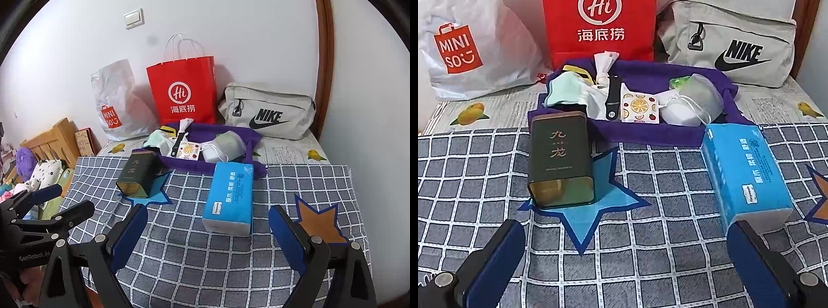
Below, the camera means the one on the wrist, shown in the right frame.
<question>In this picture, how far from the camera is the purple cloth tray @ (653, 136) in cm?</question>
<answer>41.6 cm.</answer>
